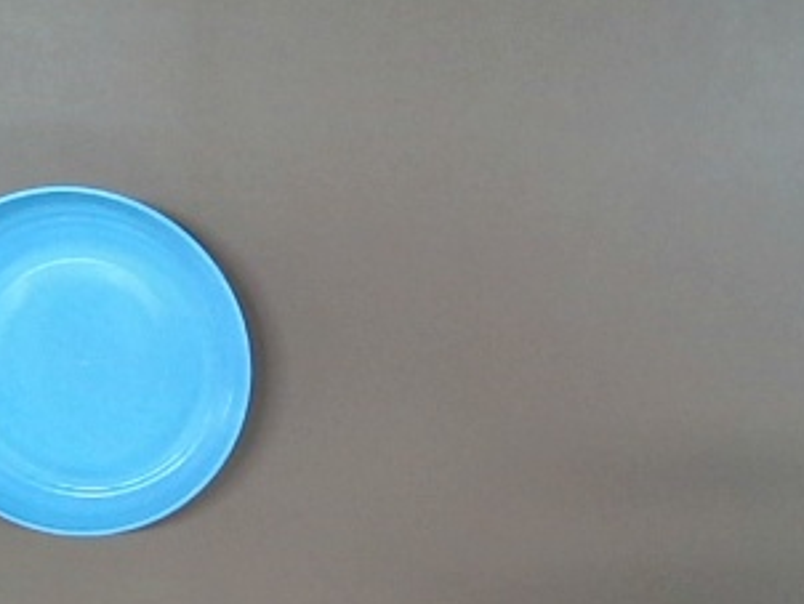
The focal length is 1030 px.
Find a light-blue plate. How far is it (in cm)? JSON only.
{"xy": [70, 331], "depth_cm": 59.3}
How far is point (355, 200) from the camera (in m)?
0.585
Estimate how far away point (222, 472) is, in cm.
61.8
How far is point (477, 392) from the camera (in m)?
0.611
